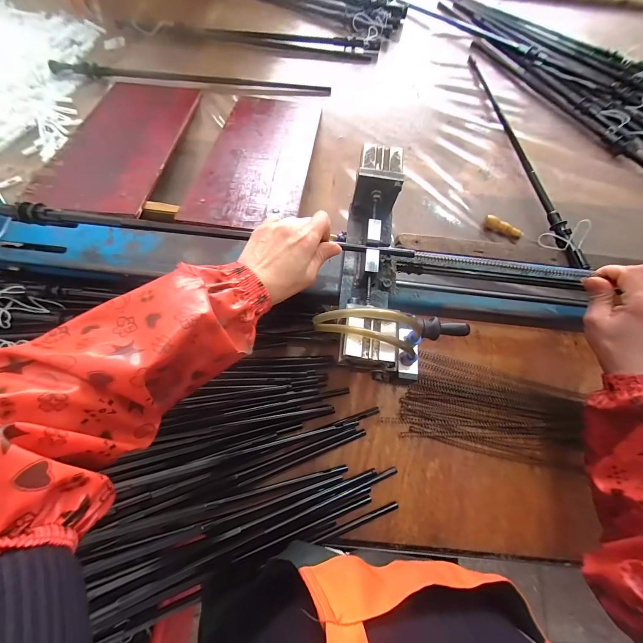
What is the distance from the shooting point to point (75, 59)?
0.60 meters

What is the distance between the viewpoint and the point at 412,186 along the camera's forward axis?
21.72 inches

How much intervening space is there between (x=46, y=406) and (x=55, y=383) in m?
0.01

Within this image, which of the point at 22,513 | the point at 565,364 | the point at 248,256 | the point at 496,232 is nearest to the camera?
the point at 22,513

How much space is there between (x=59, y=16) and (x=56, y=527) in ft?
3.29

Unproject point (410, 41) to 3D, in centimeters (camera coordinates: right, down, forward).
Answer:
(21.0, -66.1, 68.3)

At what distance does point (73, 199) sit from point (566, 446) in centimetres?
74.6

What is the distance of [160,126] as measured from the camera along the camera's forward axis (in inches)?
20.25

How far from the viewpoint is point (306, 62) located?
2.139 ft

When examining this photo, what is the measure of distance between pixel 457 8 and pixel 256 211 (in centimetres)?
79.2

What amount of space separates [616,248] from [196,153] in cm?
90.5

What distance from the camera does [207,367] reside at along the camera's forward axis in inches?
9.84

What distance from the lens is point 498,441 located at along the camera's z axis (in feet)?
1.36

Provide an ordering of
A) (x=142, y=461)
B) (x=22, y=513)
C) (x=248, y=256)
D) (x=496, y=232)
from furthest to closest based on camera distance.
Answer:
(x=496, y=232) → (x=142, y=461) → (x=248, y=256) → (x=22, y=513)

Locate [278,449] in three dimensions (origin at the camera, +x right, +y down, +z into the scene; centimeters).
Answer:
(-5.7, 17.1, 38.5)

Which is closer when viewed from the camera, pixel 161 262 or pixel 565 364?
pixel 161 262

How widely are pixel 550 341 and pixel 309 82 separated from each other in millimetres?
684

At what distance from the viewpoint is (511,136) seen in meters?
0.56

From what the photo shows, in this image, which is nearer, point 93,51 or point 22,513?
point 22,513

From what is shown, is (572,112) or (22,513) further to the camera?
(572,112)

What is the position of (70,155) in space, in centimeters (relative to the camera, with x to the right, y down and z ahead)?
(-40.0, -26.6, 46.2)

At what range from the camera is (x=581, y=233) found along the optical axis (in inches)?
17.82

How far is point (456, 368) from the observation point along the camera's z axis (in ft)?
1.41
